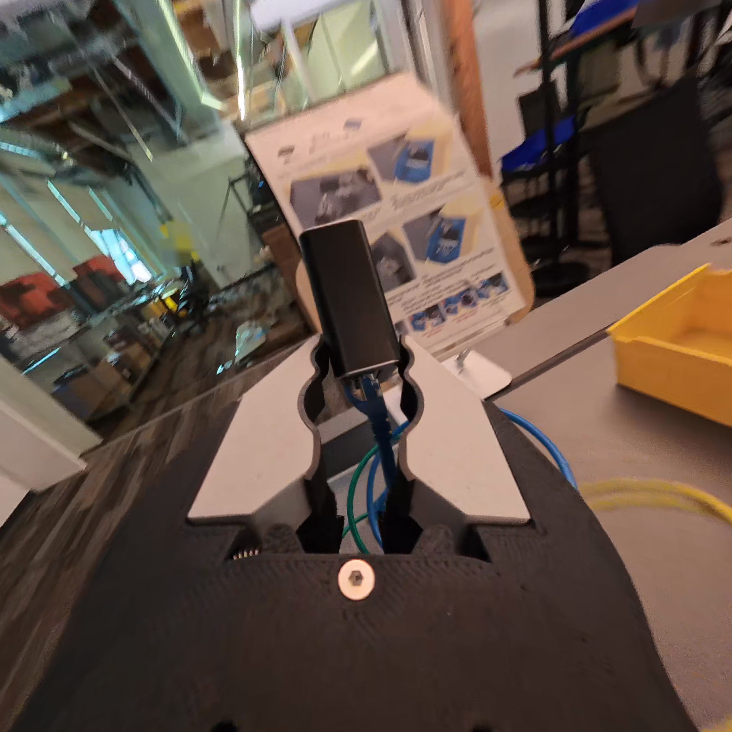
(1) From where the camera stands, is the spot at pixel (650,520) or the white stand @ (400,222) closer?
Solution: the spot at pixel (650,520)
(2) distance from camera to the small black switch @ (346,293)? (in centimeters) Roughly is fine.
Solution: 12 centimeters
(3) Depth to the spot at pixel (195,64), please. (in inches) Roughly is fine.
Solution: 156 inches
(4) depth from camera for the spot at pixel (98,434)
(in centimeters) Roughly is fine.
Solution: 300 centimeters
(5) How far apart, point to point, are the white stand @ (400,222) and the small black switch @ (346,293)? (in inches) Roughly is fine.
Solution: 15 inches
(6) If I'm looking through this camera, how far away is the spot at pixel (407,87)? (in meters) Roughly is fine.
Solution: 0.48 meters
